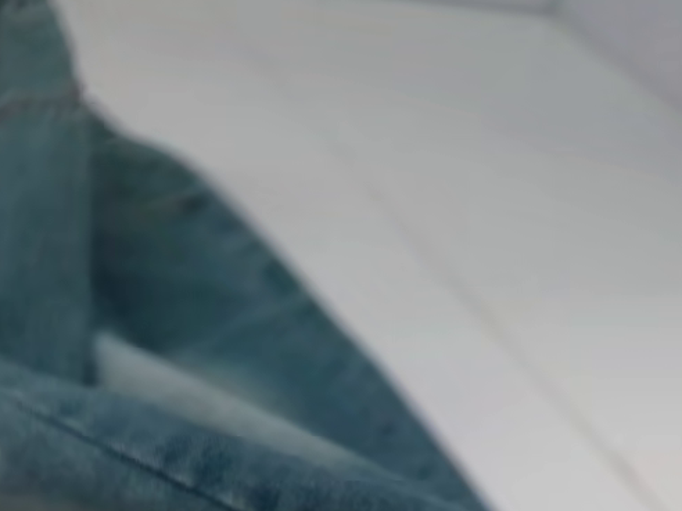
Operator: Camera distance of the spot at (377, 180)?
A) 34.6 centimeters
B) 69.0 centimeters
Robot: B
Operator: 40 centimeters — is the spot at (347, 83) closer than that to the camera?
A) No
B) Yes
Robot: A
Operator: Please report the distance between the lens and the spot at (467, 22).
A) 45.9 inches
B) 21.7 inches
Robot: A
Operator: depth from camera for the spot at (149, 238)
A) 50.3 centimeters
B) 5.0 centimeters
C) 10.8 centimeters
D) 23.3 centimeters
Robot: A
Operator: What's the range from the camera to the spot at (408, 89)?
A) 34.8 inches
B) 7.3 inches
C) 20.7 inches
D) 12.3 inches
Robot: A
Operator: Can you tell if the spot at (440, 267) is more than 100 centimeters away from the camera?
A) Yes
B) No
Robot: B
